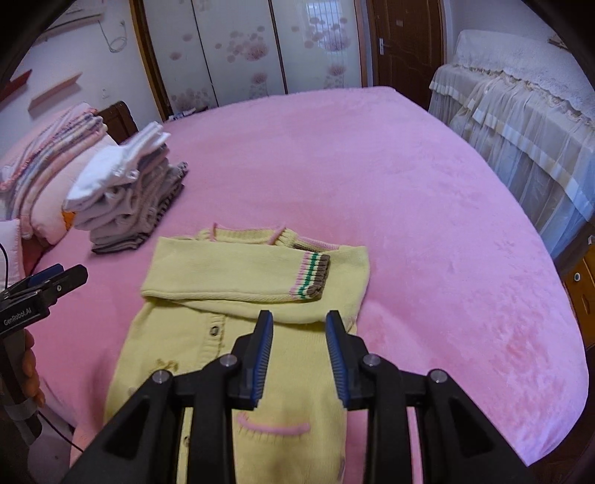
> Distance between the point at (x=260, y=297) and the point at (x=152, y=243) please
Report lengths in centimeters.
30.0
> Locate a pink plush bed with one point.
(x=428, y=209)
